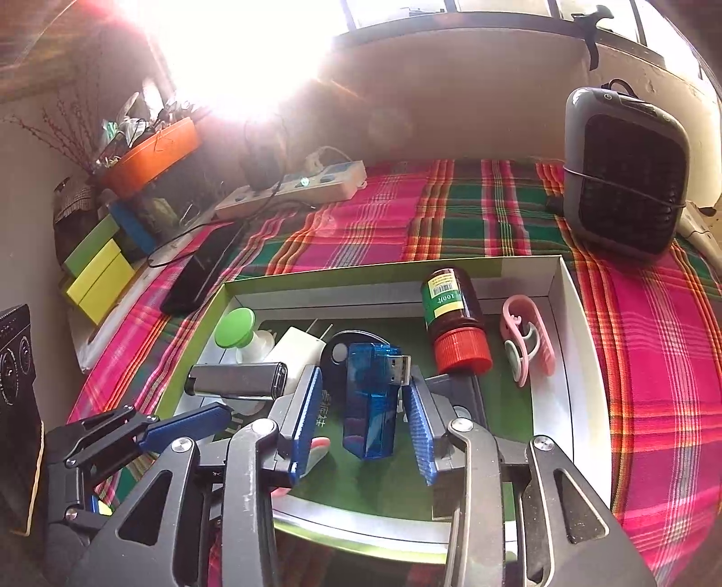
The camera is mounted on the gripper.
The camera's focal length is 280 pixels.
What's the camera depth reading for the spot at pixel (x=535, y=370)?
12.6 cm.

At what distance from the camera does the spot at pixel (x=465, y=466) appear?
6.2 cm.

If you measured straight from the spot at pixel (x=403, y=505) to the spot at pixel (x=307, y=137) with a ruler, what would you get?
47.7 cm.

